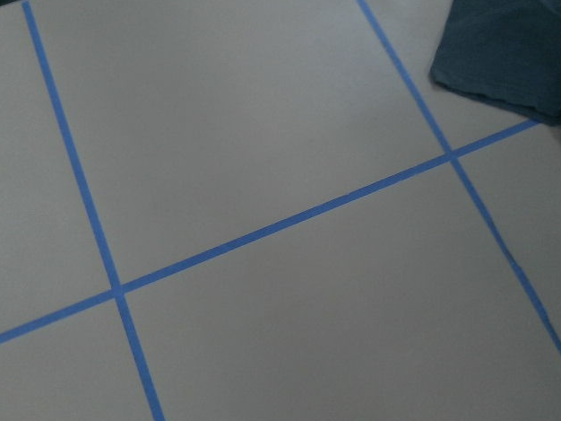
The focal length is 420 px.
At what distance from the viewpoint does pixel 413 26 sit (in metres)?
0.44

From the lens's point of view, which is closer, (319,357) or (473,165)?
(319,357)

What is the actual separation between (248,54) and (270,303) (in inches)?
9.98

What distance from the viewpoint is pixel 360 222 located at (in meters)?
0.40

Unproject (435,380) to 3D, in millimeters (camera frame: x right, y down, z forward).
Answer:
(141, 153, 377)

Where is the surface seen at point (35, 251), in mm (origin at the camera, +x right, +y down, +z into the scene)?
(-230, 39, 390)

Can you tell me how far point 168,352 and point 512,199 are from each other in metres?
0.36

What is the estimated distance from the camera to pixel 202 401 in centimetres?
36.9

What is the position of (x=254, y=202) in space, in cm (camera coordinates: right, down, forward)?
(-2.5, -0.8, 40.4)

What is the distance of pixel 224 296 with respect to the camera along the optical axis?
1.268ft

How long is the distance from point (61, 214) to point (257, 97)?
8.76 inches

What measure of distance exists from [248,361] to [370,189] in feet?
0.65

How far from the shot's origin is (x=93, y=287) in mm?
386

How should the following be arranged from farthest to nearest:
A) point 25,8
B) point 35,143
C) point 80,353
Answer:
point 25,8 → point 35,143 → point 80,353

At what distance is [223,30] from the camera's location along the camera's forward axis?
0.44 m

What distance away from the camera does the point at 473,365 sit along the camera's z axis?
0.38 m

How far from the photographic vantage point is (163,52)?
43.1 centimetres

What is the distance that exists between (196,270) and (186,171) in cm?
9.7

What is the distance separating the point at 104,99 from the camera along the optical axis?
16.54 inches

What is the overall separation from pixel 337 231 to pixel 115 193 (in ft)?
0.71

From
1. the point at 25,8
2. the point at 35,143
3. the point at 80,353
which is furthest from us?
the point at 25,8

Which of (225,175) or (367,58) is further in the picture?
(367,58)

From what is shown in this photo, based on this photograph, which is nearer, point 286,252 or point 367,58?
point 286,252
